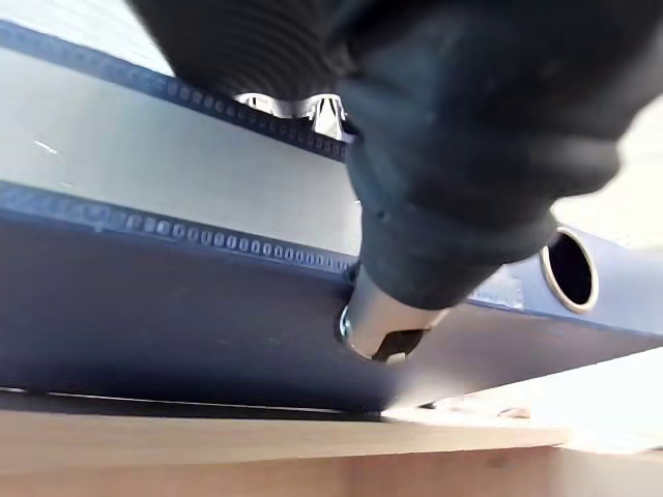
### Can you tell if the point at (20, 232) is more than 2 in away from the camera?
Yes.

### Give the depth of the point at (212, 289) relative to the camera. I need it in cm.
9.0

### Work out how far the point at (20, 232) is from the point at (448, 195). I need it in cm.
9.2

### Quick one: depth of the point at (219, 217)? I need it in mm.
84

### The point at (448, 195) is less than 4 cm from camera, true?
No.

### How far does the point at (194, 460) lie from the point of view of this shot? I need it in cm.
13.1

